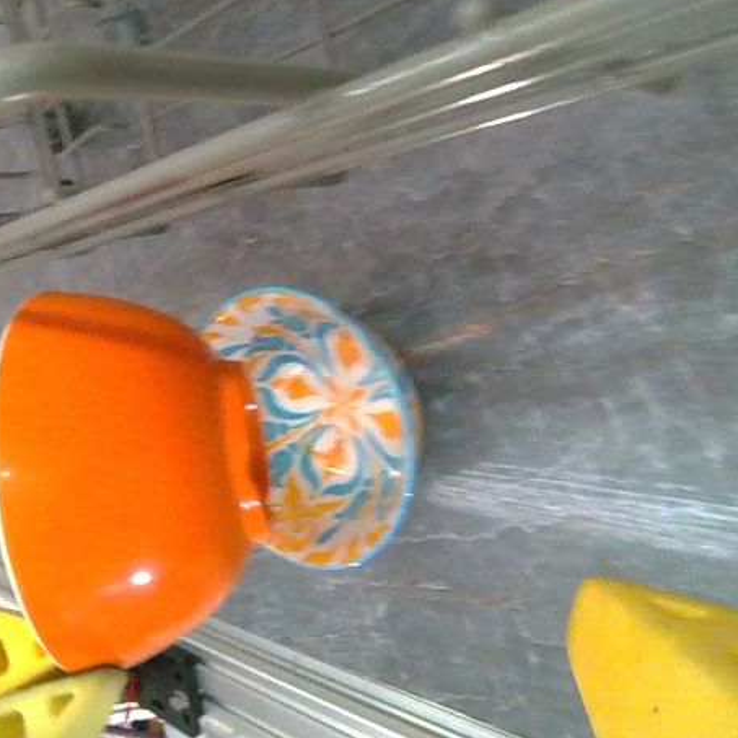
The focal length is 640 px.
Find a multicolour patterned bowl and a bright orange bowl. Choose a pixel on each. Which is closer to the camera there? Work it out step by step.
Multicolour patterned bowl: at (333, 422), depth ≈ 30.7 cm
Bright orange bowl: at (121, 474), depth ≈ 15.0 cm
Comparison: 15.0 < 30.7
Closer: bright orange bowl
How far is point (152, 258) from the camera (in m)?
0.383
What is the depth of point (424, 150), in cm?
25.3
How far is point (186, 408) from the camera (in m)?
0.160
